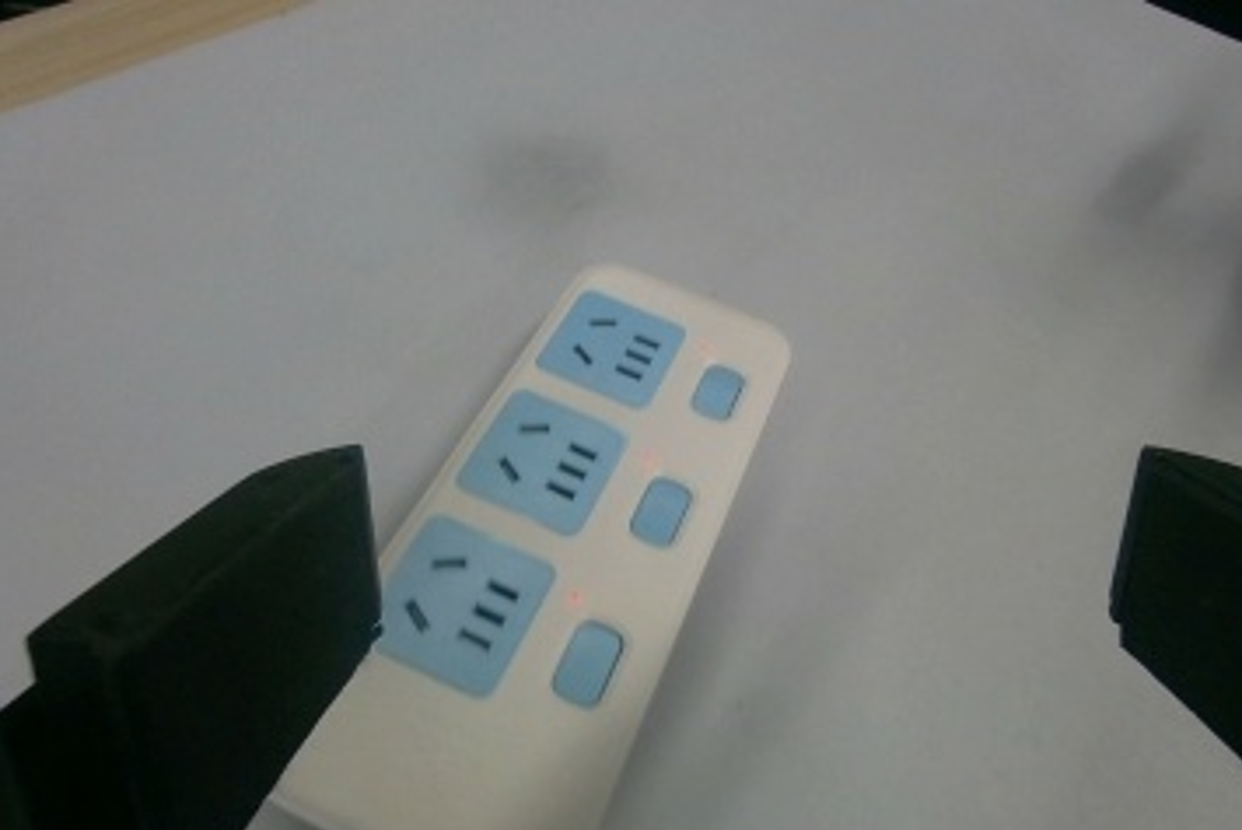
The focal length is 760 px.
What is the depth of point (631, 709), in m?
0.164
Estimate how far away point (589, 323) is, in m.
0.223
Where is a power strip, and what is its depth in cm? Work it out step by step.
Pixel: (544, 558)
Edges: (411, 516), (676, 636)
Size in pixels = sqrt((676 - 411)^2 + (636 - 516)^2) = 291 px
True size ≈ 7.0 cm
Depth = focal length * true size / size in pixels = 760 * 7.0 / 291 = 18.3 cm
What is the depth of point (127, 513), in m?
0.203
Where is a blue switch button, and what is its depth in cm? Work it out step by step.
Pixel: (589, 656)
Edges: (571, 703), (604, 626)
Size in pixels = sqrt((604 - 571)^2 + (703 - 626)^2) = 84 px
True size ≈ 1.8 cm
Depth = focal length * true size / size in pixels = 760 * 1.8 / 84 = 16.3 cm
